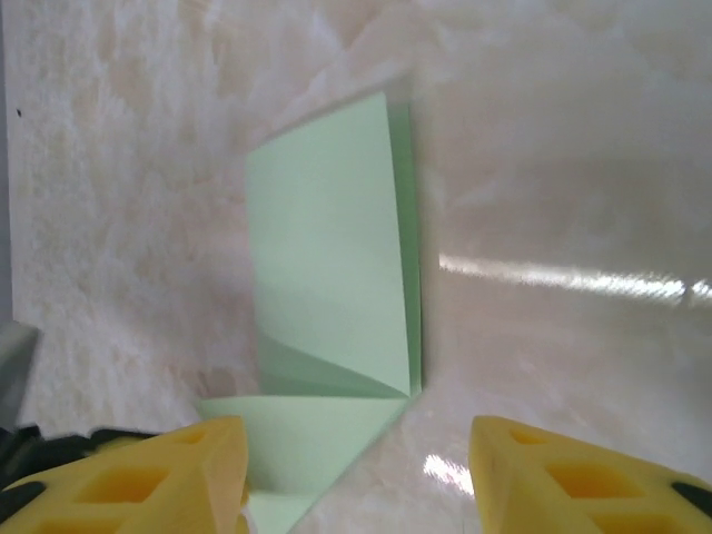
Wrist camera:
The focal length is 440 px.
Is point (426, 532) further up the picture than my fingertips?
No.
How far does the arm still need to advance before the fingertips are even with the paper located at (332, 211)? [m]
Roughly 0.100 m ahead of the tips.
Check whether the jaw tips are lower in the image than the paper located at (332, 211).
Yes.
